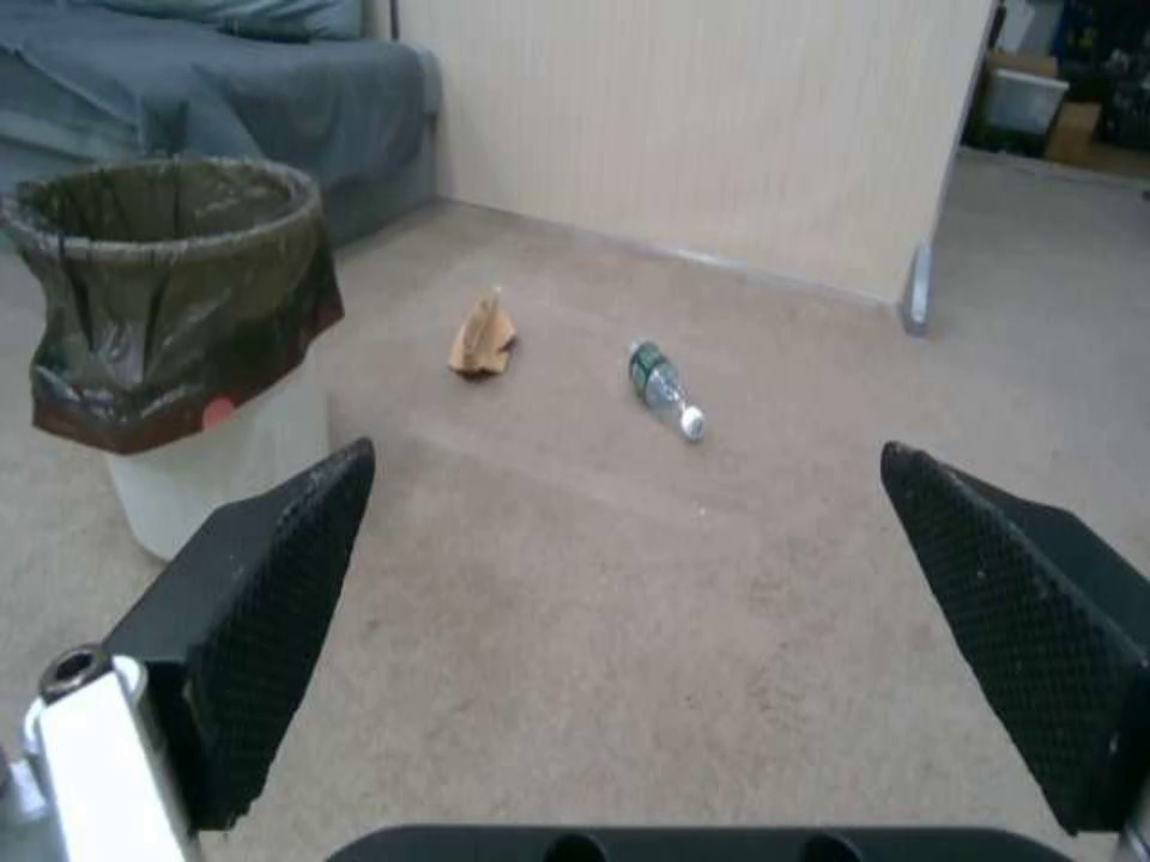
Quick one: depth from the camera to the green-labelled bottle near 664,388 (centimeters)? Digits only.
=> 84.2
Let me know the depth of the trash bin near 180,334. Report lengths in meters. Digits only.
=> 0.460
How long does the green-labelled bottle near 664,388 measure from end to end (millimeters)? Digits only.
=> 153
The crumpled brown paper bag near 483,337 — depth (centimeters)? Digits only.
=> 95.3
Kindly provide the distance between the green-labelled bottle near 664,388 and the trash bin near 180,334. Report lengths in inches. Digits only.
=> 22.9
